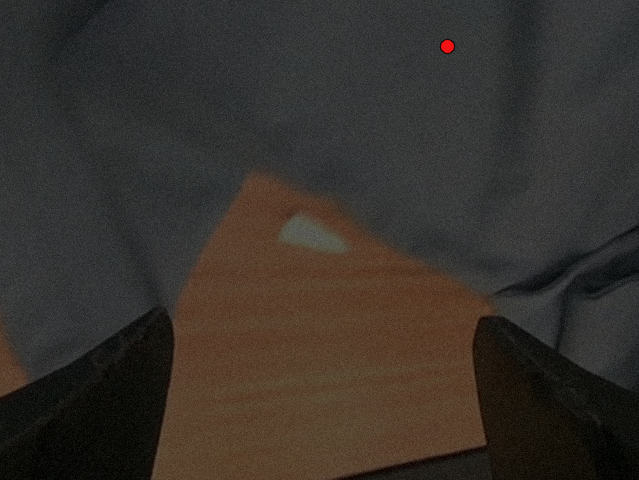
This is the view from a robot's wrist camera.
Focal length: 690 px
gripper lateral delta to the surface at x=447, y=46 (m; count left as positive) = -0.044
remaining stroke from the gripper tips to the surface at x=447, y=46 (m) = 0.144
